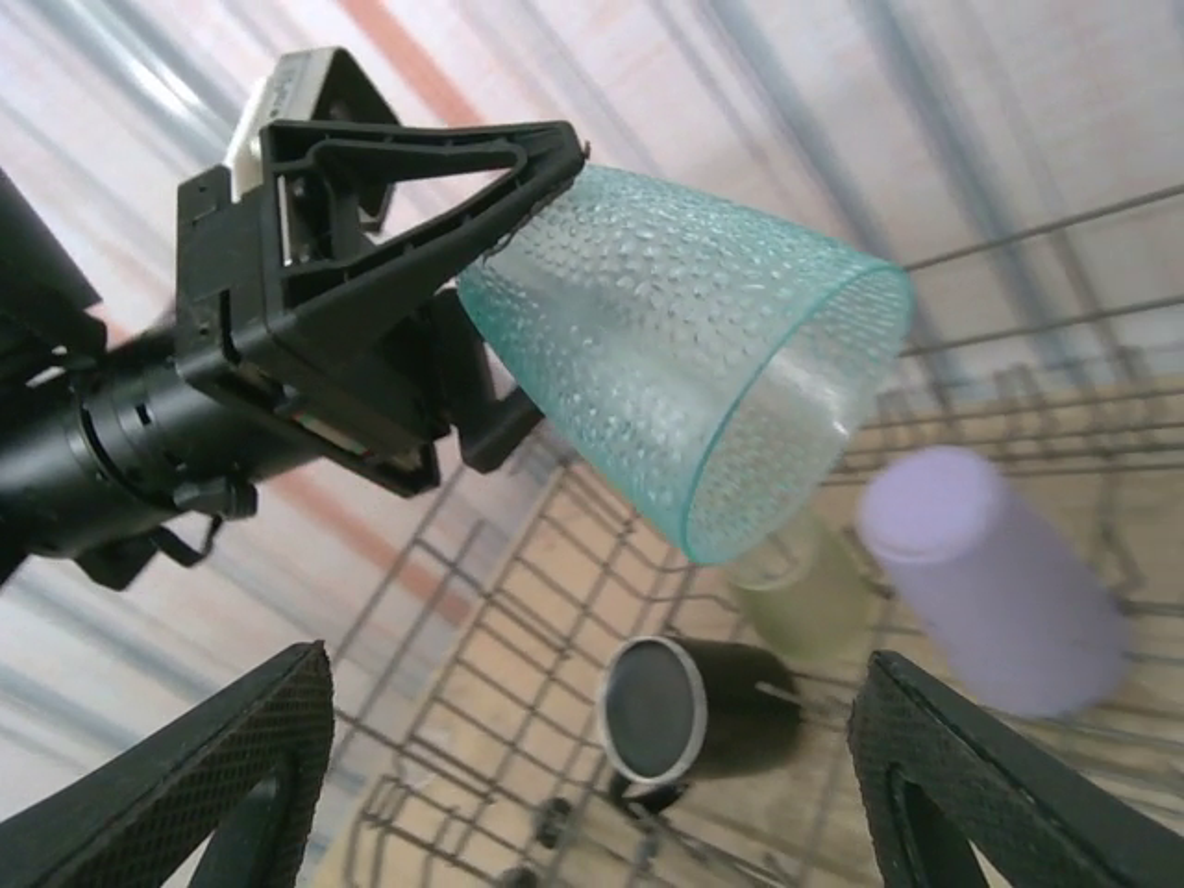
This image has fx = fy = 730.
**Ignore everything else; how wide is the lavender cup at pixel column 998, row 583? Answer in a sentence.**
Edge to edge, the lavender cup at pixel column 998, row 583 spans 7.1 centimeters.

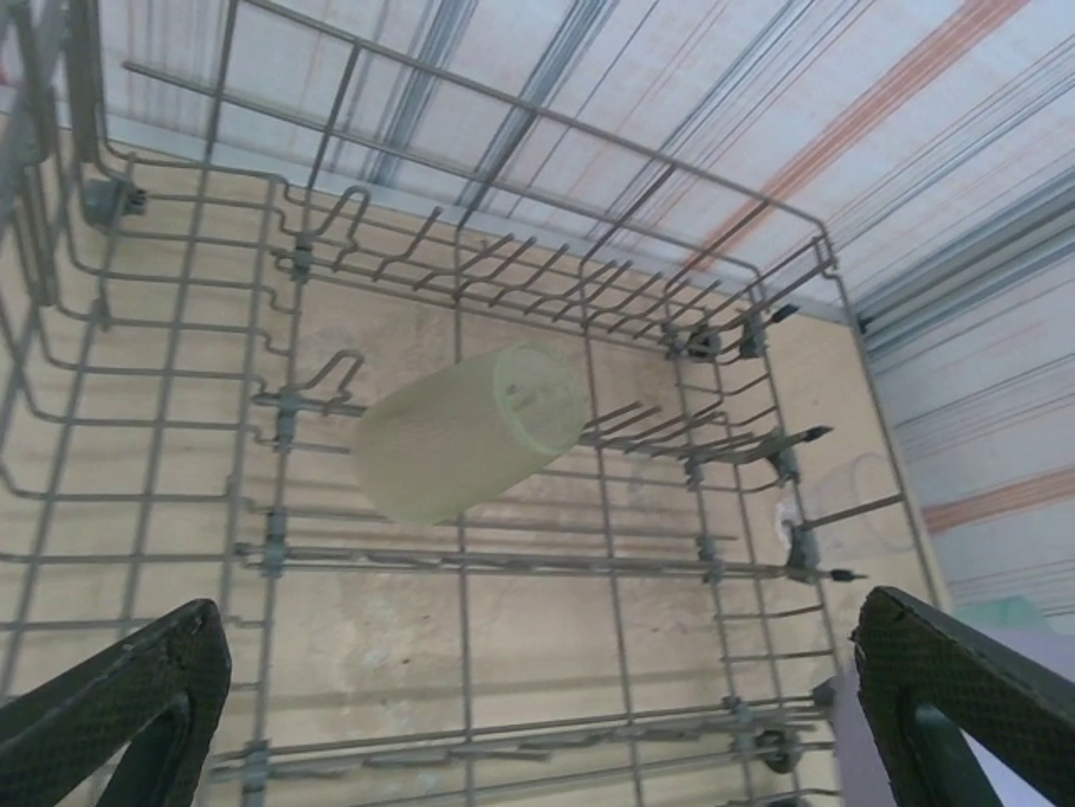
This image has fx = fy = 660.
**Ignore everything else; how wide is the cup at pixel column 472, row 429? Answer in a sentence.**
Edge to edge, the cup at pixel column 472, row 429 spans 6.8 centimeters.

